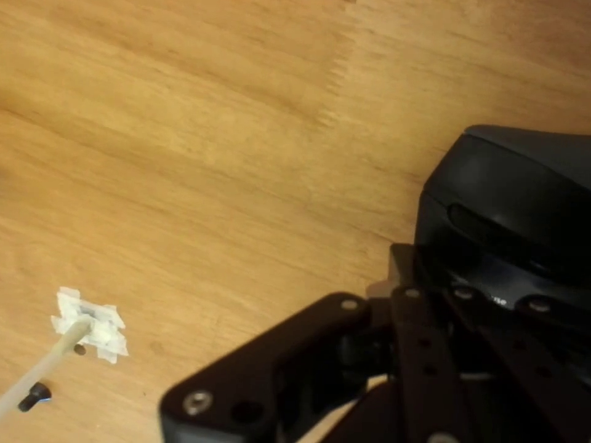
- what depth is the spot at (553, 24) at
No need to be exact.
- 14 cm
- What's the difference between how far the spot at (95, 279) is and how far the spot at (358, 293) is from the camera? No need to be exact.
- 5 cm
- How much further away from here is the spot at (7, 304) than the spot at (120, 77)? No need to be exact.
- 9 cm
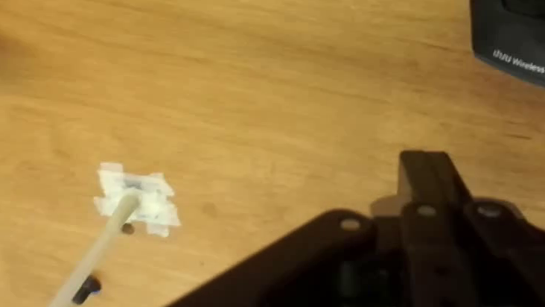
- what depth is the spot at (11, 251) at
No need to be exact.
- 36 cm
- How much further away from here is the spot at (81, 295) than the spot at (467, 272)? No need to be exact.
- 26 cm
